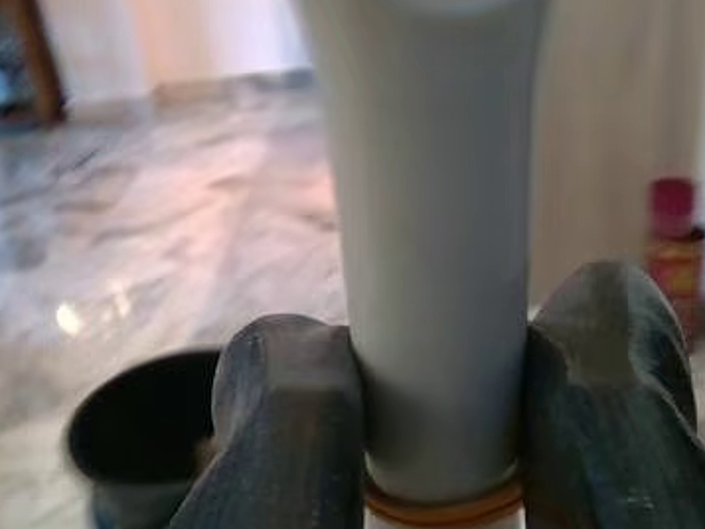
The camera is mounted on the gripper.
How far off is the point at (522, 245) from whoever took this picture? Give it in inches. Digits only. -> 3.3
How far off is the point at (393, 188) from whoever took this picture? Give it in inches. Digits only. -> 2.9
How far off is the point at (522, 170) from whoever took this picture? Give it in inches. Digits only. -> 3.1
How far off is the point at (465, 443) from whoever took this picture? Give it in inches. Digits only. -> 3.5
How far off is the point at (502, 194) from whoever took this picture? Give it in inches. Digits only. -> 3.0
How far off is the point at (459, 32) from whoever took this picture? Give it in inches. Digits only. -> 2.6
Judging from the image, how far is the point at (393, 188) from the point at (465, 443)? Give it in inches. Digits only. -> 1.3
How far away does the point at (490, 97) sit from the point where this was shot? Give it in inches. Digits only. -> 2.7
